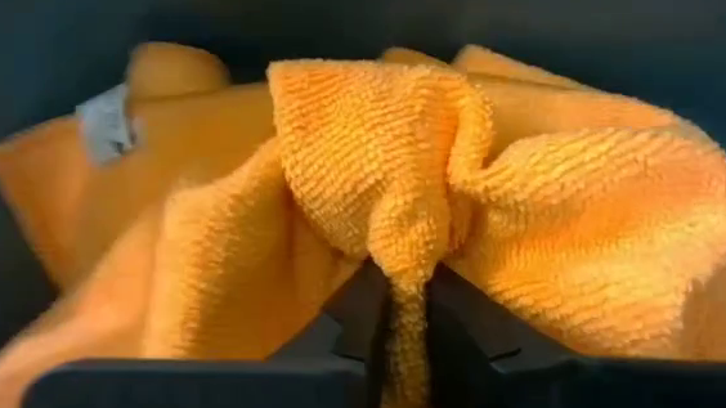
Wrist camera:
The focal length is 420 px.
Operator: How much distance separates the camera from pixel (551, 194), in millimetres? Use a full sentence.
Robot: The range from the camera to pixel (551, 194) is 78 mm.
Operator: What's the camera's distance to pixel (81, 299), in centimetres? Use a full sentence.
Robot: From where the picture was taken, pixel (81, 299) is about 10.1 cm away.
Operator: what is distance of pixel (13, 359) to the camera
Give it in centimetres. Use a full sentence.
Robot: The depth of pixel (13, 359) is 9.2 cm.
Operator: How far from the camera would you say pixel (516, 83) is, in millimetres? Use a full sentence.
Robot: In this image, the depth of pixel (516, 83) is roughly 105 mm.
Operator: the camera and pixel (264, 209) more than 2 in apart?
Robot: yes
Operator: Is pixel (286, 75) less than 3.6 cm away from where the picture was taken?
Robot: no
